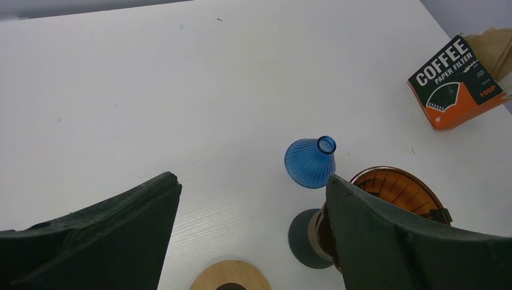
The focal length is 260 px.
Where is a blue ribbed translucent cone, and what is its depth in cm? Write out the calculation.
Position in the image: (310, 163)
Edge pixels: (310, 139), (310, 188)
Apparent span = 188 - 139 = 49 px
Actual span ~ 8.5 cm
Depth = focal length * actual span / apparent span = 260 * 8.5 / 49 = 45.1 cm
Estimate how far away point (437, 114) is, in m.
0.534
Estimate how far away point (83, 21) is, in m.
0.519
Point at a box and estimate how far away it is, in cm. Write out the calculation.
Position in the image: (456, 87)
Edge pixels: (451, 40), (486, 110)
Apparent span = sqrt((486 - 451)**2 + (110 - 40)**2) = 78 px
Actual span ~ 14.5 cm
Depth = focal length * actual span / apparent span = 260 * 14.5 / 78 = 48.3 cm
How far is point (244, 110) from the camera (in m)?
0.497
